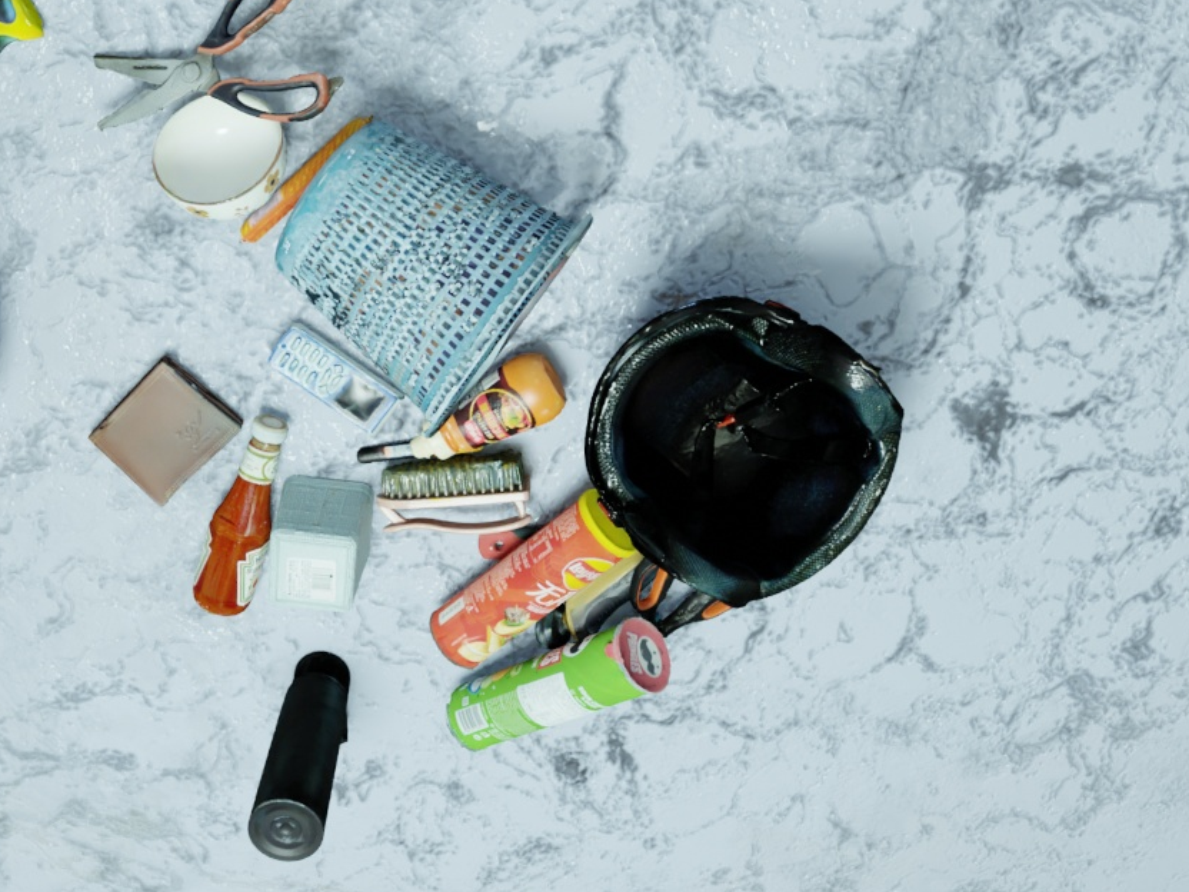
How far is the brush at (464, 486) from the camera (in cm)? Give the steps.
Edge pixels: (376, 505), (529, 486)
Physical span parallel to the image plane ≈ 14.4 cm
Span in pixels = √((529 − 376)² + (505 − 486)²) = 154 px
Focal length ≈ 1310 px
Distance = focal length × physical span / span in pixels = 1310 × 14.4 / 154 = 122.5 cm
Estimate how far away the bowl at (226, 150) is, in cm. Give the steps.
Edge pixels: (152, 157), (283, 157)
Physical span parallel to the image plane ≈ 11.1 cm
Span in pixels = 283 − 152 = 131 px
Distance = focal length × physical span / span in pixels = 1310 × 11.1 / 131 = 111.0 cm
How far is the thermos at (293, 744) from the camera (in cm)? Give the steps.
Edge pixels: (327, 652), (278, 860)
Physical span parallel to the image plane ≈ 20.3 cm
Span in pixels = √((327 − 278)² + (860 − 652)²) = 214 px
Distance = focal length × physical span / span in pixels = 1310 × 20.3 / 214 = 124.3 cm
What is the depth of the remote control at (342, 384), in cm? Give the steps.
Edge pixels: (278, 339), (389, 413)
Physical span parallel to the image plane ≈ 12.3 cm
Span in pixels = √((389 − 278)² + (413 − 339)²) = 133 px
Distance = focal length × physical span / span in pixels = 1310 × 12.3 / 133 = 121.2 cm
